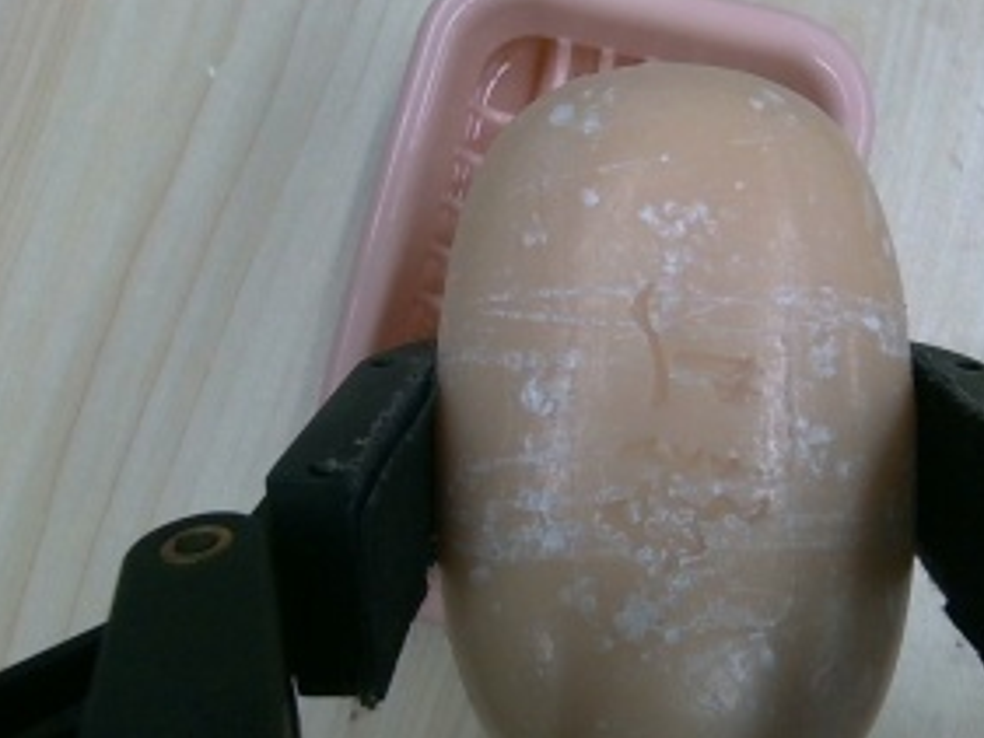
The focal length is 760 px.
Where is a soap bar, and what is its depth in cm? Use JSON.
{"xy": [677, 386], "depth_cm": 7.5}
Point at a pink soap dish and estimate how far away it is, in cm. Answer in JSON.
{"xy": [541, 22], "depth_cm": 14.5}
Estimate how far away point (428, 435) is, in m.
0.084
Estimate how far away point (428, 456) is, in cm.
8.4
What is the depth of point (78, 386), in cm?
17.1
